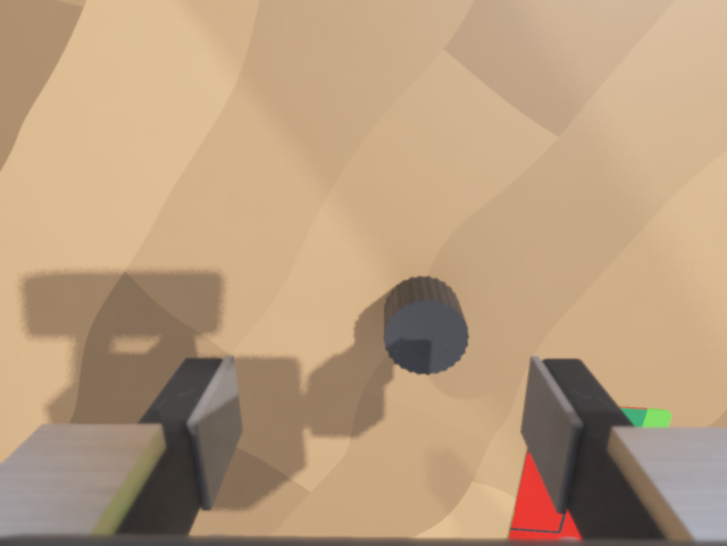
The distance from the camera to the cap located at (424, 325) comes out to fifteen centimetres.
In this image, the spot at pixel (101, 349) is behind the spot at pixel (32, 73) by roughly four centimetres.
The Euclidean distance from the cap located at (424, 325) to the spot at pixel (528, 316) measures five centimetres.
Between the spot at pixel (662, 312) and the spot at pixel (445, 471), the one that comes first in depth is the spot at pixel (662, 312).
